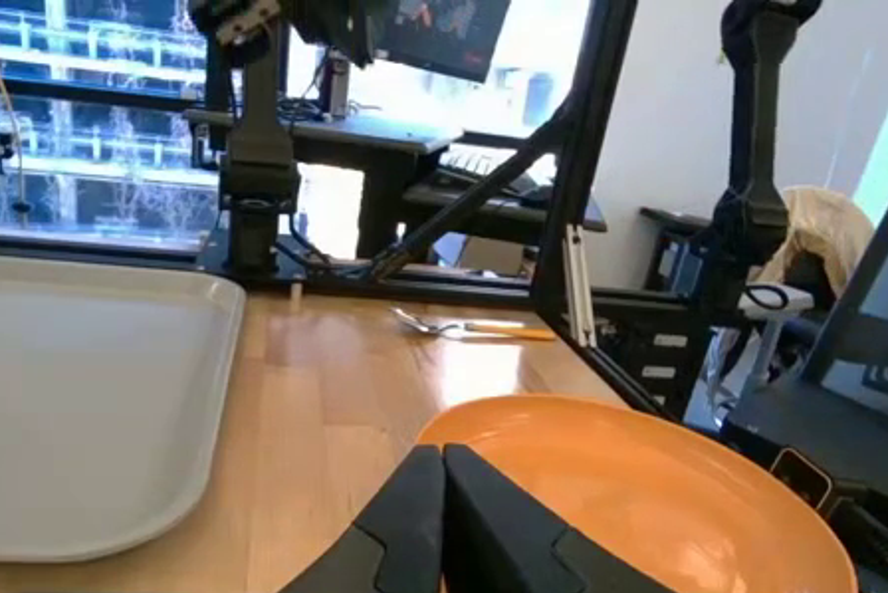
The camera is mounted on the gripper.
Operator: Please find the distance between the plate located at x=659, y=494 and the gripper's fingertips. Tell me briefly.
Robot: Estimated at 14.3 in.
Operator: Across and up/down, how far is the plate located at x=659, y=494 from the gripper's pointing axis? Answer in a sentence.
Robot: The gripper should go 6.9 in right and 6.7 in down.
